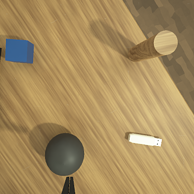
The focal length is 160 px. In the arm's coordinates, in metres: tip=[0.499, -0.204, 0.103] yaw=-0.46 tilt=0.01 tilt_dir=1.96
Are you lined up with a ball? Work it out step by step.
Ball: pixel (64, 154)
Going straight down, the gripper lands at: (71, 162)
Gap right in the image ≈ -0.009 m
Gap up in the image ≈ 0.010 m
Image right, in the arm's axes = (cos(yaw), sin(yaw)) = (cos(-0.46), sin(-0.46)) = (0.896, -0.444)
Image up, in the arm's axes = (-sin(yaw), cos(yaw)) = (0.444, 0.896)
Move = gap right × image right + gap up × image up = -0.009 × (0.896, -0.444) + 0.010 × (0.444, 0.896) = (-0.004, 0.013) m
New position = tip + move = (0.499, -0.204) + (-0.004, 0.013) = (0.495, -0.191) m
Distance to move = √((-0.004)² + 0.013²) = 0.014 m
Lined up (within 0.02 m)? 0.014 < 0.02, so yes
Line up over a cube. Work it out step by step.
Cube: pixel (19, 51)
Going straight down, the gripper lands at: (71, 162)
Gap right in the image ≈ -0.072 m
Gap up in the image ≈ 0.146 m
Image right, in the arm's axes = (cos(yaw), sin(yaw)) = (cos(-0.46), sin(-0.46)) = (0.896, -0.444)
Image up, in the arm's axes = (-sin(yaw), cos(yaw)) = (0.444, 0.896)
Move = gap right × image right + gap up × image up = -0.072 × (0.896, -0.444) + 0.146 × (0.444, 0.896) = (0.000, 0.163) m
New position = tip + move = (0.499, -0.204) + (0.000, 0.163) = (0.499, -0.041) m
Distance to move = √(0.000² + 0.163²) = 0.163 m
Lined up to begin with (within 0.02 m)? 0.163 ≥ 0.02, so no
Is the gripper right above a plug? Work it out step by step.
Plug: pixel (144, 139)
Going straight down, the gripper lands at: (71, 162)
Gap right in the image ≈ 0.114 m
Gap up in the image ≈ 0.009 m
Image right, in the arm's axes = (cos(yaw), sin(yaw)) = (cos(-0.46), sin(-0.46)) = (0.896, -0.444)
Image up, in the arm's axes = (-sin(yaw), cos(yaw)) = (0.444, 0.896)
Move = gap right × image right + gap up × image up = 0.114 × (0.896, -0.444) + 0.009 × (0.444, 0.896) = (0.106, -0.043) m
New position = tip + move = (0.499, -0.204) + (0.106, -0.043) = (0.605, -0.247) m
Distance to move = √(0.106² + (-0.043)²) = 0.114 m
Lined up (within 0.02 m)? 0.114 ≥ 0.02, so no
